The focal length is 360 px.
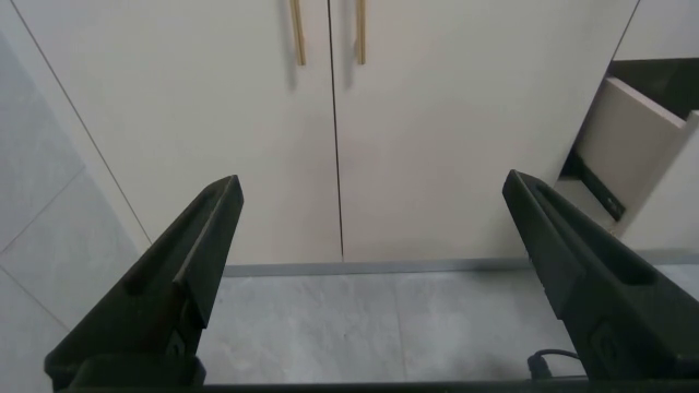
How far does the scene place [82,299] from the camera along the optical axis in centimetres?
59.5

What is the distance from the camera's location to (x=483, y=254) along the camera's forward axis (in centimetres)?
76.6

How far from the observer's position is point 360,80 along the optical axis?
1.678ft

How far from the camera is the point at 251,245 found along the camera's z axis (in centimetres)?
73.7

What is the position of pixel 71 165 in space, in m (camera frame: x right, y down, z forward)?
(-0.443, -0.058, 0.576)

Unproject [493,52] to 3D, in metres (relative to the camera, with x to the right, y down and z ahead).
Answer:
(0.202, -0.203, 0.486)

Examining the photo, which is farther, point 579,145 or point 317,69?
point 579,145

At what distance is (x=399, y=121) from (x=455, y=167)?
0.457 feet

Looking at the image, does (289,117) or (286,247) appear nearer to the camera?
(289,117)

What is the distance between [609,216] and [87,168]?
2.774ft

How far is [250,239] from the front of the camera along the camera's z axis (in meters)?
0.727

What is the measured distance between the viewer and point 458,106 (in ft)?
1.768

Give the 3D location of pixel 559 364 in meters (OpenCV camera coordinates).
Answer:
(0.424, 0.322, 0.699)

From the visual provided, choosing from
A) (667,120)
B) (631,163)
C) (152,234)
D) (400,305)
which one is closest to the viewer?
(667,120)

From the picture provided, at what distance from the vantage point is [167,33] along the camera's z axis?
18.40 inches

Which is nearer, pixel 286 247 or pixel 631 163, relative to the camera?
pixel 631 163

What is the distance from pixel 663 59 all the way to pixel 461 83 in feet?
0.944

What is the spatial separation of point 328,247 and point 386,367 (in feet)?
0.878

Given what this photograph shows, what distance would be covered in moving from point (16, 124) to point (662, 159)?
84.6cm

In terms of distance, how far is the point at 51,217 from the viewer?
1.774 ft

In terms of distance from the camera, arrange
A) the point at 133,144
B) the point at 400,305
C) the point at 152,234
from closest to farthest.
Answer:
the point at 133,144
the point at 152,234
the point at 400,305

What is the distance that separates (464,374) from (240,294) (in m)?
0.518

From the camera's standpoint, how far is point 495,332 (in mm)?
760
